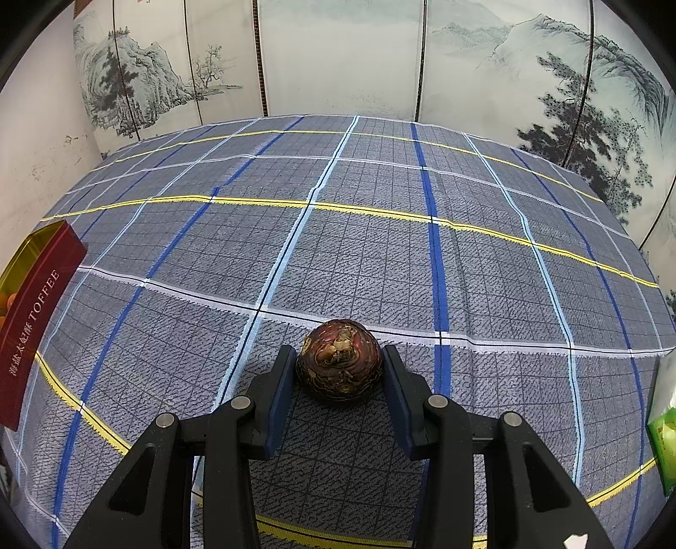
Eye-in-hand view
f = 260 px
The photo places pixel (143,277) at a depth of 17 cm.
Looking through the camera, pixel (368,414) is about 11 cm away.
In this photo, of pixel (298,275) and pixel (435,141), the more distant one is pixel (435,141).
The z-distance from the camera to pixel (466,412) is 7 cm.
The straight-line distance between pixel (435,141) and pixel (466,412) is 39 cm.
The depth of pixel (497,237) is 19 cm.
